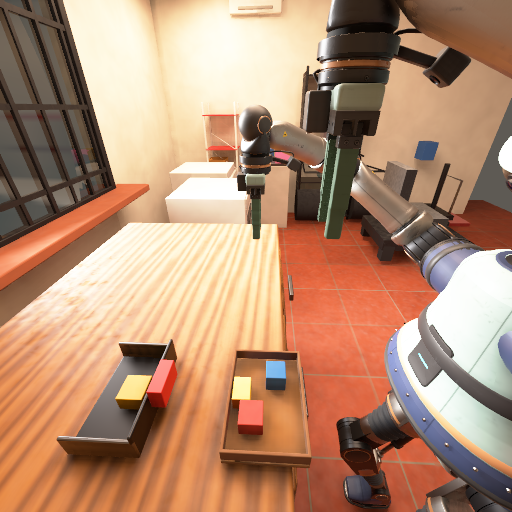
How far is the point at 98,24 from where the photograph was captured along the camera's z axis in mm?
2095

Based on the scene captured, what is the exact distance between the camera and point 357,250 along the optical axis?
303.7 centimetres

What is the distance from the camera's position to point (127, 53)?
252.2cm

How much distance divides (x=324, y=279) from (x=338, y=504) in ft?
5.554

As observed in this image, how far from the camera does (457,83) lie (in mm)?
3196

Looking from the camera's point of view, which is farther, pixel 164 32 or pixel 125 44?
pixel 164 32

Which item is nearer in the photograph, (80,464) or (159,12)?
(80,464)

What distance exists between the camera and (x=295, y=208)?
12.552 feet

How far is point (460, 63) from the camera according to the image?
0.216 m

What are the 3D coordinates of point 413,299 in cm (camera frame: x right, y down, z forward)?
(139.6, 38.5, 225.7)

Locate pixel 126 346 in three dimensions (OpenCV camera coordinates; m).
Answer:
(-0.323, 0.226, 0.635)

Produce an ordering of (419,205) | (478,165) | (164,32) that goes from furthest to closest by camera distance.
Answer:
(478,165)
(164,32)
(419,205)

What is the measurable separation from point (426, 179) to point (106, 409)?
4569 mm

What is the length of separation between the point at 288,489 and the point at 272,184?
10.450ft

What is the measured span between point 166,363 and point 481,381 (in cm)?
56.5

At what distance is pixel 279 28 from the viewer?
9.908 ft

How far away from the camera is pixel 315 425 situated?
1.372 m

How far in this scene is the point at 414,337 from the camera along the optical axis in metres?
0.549

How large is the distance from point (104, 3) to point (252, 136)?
112.07 inches

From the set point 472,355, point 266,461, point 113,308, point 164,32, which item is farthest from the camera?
point 164,32

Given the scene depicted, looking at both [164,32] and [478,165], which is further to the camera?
[478,165]

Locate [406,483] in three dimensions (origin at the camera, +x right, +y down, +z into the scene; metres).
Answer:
(0.684, 1.034, 1.157)

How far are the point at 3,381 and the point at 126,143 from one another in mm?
2486
